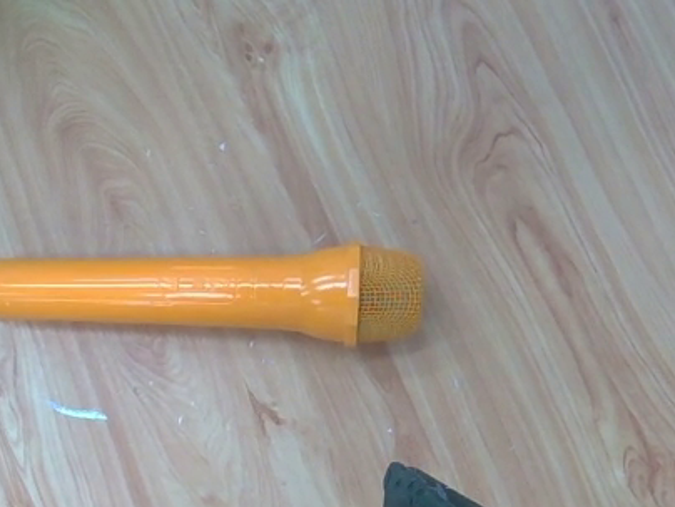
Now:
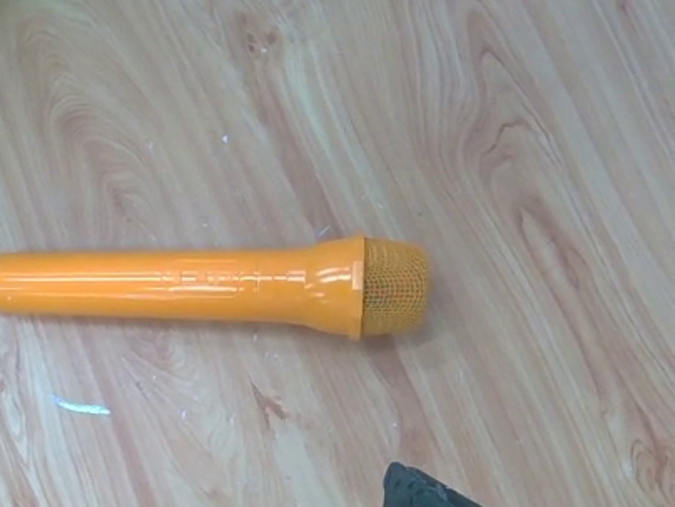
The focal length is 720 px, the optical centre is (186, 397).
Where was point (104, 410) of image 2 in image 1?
[101, 416]
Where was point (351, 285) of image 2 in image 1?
[347, 292]
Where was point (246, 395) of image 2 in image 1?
[242, 401]
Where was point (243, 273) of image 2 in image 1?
[239, 280]
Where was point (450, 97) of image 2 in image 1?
[445, 107]
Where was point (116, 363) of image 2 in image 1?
[113, 369]
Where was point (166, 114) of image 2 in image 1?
[163, 122]
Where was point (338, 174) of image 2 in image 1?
[334, 182]
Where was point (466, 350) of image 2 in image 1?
[461, 357]
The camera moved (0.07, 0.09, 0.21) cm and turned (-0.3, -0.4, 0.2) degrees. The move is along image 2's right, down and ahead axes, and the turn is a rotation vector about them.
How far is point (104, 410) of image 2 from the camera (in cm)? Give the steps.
In image 1: (101, 416)
Lens distortion: small
Without the rotation = (101, 416) rotated by (0.3, 0.4, -0.2) degrees = (106, 413)
Disparity in y = 413 - 410 = 3 px, too small to triangulate
Estimated depth: about 38.0 cm
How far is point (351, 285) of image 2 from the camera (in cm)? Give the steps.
In image 1: (347, 292)
Lens distortion: small
Without the rotation = (347, 292) rotated by (0.3, 0.4, -0.2) degrees = (352, 287)
Disparity in y = 287 - 285 = 2 px, too small to triangulate
Estimated depth: about 31.8 cm
